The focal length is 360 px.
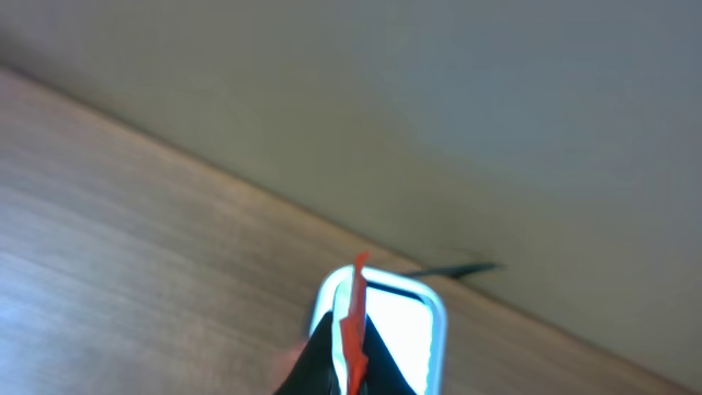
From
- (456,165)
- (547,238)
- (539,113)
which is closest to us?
(539,113)

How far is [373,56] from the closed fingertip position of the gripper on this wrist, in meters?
0.185

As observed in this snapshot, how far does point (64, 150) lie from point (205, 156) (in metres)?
0.120

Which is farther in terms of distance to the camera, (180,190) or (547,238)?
(180,190)

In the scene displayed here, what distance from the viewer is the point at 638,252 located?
0.281m

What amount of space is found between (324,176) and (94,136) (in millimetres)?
225

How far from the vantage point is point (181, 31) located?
25.9cm

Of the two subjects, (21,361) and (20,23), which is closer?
(21,361)

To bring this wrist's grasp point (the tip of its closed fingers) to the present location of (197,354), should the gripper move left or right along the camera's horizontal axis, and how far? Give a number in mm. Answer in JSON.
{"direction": "left", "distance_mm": 111}

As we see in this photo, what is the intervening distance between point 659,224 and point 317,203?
280 millimetres

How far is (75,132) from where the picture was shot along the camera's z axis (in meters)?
0.334

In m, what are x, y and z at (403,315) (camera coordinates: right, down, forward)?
(0.038, 0.082, 0.245)

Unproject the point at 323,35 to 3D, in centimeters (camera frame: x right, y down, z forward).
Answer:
(-1.6, -10.4, 23.0)

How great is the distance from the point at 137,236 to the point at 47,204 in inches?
2.91

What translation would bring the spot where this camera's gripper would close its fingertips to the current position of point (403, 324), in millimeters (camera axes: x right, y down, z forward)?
(38, 52, 148)

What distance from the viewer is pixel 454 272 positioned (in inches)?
14.88

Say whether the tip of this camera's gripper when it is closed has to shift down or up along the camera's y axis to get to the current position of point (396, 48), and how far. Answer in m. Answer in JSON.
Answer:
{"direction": "up", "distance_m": 0.127}

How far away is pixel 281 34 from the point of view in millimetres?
238

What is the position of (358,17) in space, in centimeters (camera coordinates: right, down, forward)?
(0.6, -10.9, 21.4)

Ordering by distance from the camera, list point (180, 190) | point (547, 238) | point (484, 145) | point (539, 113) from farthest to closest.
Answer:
point (180, 190), point (547, 238), point (484, 145), point (539, 113)

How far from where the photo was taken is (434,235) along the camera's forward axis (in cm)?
34.3

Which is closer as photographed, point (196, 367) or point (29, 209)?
point (196, 367)

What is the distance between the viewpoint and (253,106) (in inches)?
11.52

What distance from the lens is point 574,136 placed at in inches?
8.96

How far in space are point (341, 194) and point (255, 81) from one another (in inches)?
5.04

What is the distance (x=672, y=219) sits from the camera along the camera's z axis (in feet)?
0.820

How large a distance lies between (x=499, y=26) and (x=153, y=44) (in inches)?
9.91
